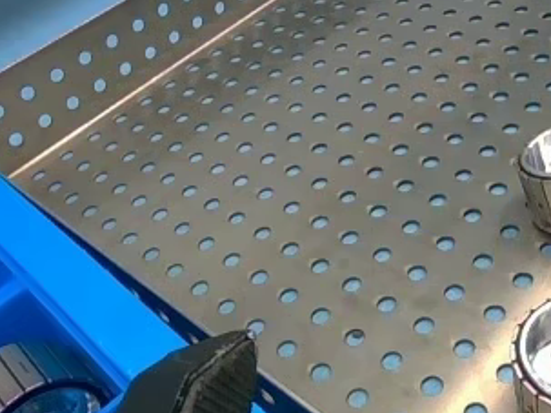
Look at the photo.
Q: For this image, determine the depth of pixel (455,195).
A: 26 centimetres
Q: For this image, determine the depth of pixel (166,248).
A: 28 centimetres
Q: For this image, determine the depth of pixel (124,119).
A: 36 centimetres
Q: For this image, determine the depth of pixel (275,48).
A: 37 centimetres
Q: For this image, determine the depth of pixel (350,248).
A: 25 centimetres
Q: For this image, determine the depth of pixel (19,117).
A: 35 centimetres
